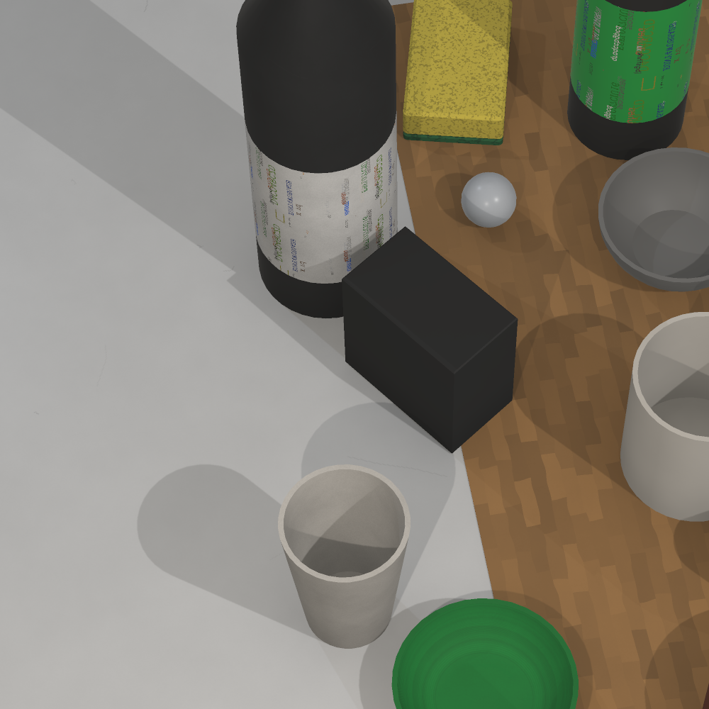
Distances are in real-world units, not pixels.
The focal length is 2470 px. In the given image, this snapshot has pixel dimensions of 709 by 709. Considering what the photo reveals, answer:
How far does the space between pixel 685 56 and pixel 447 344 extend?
0.26m

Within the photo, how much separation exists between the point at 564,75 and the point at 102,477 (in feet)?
1.37

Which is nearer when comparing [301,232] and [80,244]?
[301,232]

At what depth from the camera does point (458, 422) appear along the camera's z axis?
1.46 m

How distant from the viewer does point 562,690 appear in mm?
1385

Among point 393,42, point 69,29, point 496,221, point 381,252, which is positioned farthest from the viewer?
point 69,29

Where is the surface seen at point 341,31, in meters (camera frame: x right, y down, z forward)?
(-0.007, -0.173, 1.324)

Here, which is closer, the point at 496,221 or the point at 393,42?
the point at 393,42

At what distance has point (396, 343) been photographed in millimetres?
1438

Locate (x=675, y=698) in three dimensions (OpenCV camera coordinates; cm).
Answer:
(18.2, 19.5, 139.8)

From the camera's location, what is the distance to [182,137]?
161.1cm

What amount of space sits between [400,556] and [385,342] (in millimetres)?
163

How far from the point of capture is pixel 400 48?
1.65 metres

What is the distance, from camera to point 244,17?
135.2 cm

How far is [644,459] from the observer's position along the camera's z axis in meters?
1.43

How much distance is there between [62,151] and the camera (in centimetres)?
160.7

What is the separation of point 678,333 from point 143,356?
0.33 m
